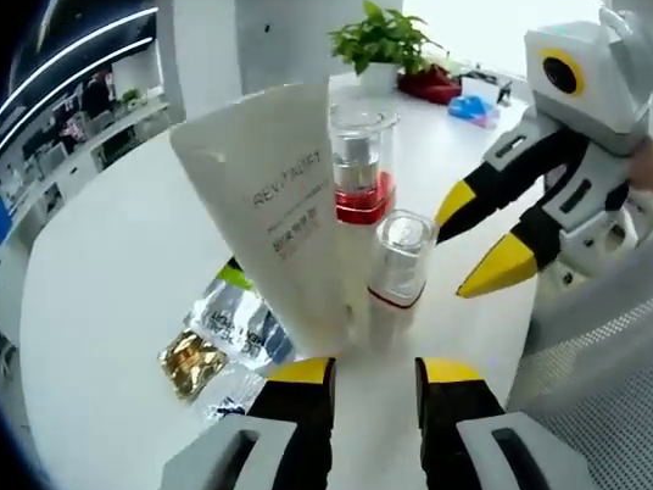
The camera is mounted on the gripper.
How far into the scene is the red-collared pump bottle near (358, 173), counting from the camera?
12 cm
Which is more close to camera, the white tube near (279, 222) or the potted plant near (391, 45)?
the white tube
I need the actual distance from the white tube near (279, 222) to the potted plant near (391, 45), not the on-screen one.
83 cm
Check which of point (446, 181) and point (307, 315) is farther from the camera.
point (446, 181)
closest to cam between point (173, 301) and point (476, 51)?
point (173, 301)
